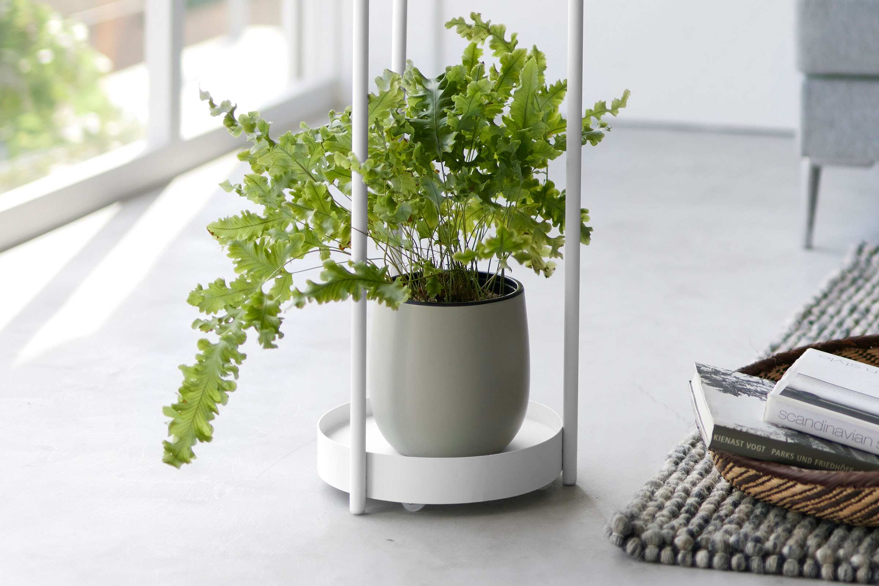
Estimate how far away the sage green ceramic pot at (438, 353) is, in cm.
302.4
